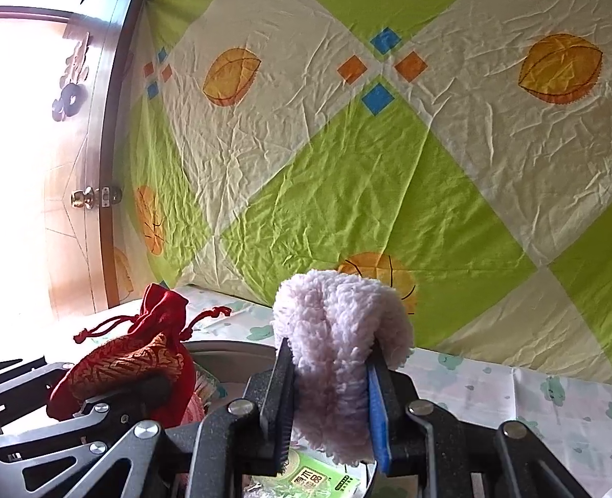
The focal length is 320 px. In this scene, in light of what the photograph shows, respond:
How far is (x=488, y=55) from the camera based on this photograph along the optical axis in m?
0.320

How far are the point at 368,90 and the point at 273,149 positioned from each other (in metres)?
0.183

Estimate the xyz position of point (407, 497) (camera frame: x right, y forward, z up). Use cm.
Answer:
(8.3, 19.6, -21.1)

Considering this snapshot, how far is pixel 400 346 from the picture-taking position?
11.7 cm

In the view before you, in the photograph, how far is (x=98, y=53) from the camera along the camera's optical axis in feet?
2.222

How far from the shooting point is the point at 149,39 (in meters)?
0.645

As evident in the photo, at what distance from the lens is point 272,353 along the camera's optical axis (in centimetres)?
33.4

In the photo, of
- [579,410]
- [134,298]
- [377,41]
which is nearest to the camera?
[579,410]

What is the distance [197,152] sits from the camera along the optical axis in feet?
1.944

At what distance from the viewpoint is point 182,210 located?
63.9 centimetres

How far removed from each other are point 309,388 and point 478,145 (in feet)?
1.275

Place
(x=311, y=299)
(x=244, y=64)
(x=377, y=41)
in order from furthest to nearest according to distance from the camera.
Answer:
1. (x=244, y=64)
2. (x=377, y=41)
3. (x=311, y=299)

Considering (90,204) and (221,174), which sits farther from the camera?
(90,204)

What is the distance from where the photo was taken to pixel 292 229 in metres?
0.513

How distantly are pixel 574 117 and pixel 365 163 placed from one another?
0.318m

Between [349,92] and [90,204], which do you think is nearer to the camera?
[349,92]

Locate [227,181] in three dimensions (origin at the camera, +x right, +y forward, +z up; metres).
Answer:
(-0.147, 0.565, 0.125)

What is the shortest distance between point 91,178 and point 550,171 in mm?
1027

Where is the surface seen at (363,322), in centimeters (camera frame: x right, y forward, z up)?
(2.0, 10.6, -2.6)

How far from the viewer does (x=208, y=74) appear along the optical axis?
55.3 centimetres

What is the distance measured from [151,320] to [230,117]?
0.466m

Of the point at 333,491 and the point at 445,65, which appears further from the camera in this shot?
the point at 445,65

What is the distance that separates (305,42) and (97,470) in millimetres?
564
